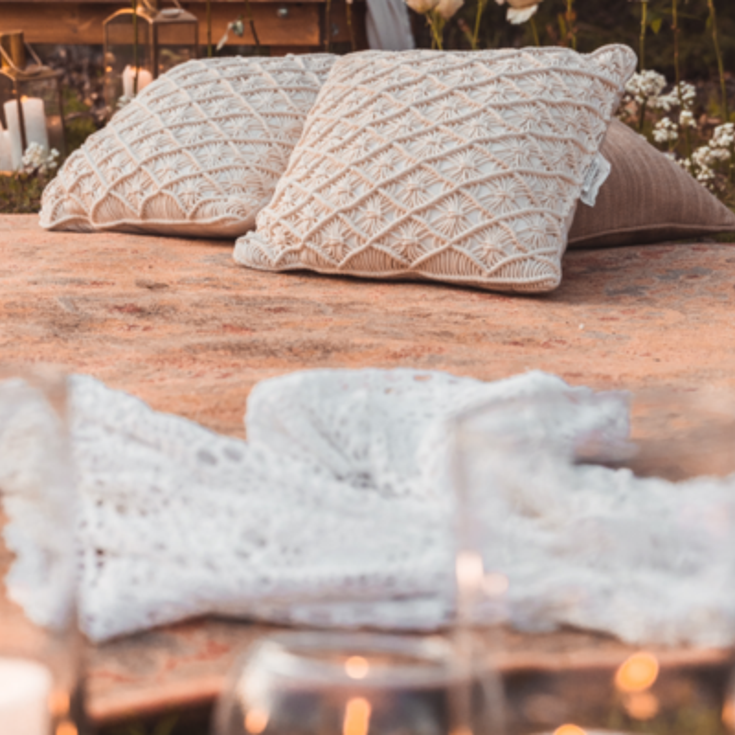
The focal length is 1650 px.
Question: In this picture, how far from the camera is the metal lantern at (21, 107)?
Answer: 9 feet

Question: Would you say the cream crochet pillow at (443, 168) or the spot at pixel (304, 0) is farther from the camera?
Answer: The spot at pixel (304, 0)

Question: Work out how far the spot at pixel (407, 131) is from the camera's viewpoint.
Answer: 6 feet

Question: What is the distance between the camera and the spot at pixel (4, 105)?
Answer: 9 feet

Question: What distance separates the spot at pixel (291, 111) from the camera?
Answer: 7 feet

